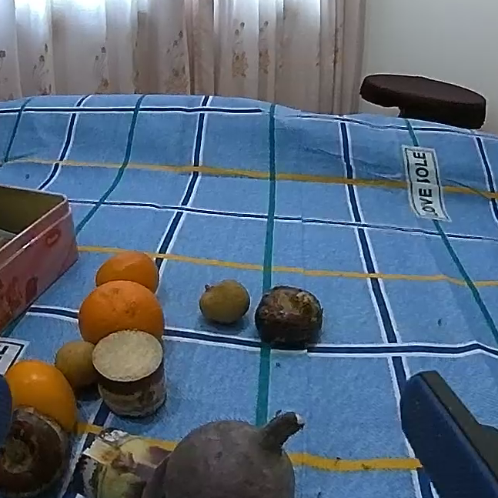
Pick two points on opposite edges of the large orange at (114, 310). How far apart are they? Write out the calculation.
Physical size: about 4.5 cm
Edges: (78, 314), (161, 307)
Apparent size = sqrt((161 - 78)^2 + (314 - 307)^2) = 83 px
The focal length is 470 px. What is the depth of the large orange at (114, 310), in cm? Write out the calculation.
Depth = focal length * physical size / apparent size = 470 * 4.5 / 83 = 25.5 cm
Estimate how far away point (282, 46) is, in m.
2.06
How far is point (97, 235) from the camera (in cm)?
37.6
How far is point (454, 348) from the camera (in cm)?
24.7
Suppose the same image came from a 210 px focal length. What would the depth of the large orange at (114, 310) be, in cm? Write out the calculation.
Depth = focal length * physical size / apparent size = 210 * 4.5 / 83 = 11.4 cm
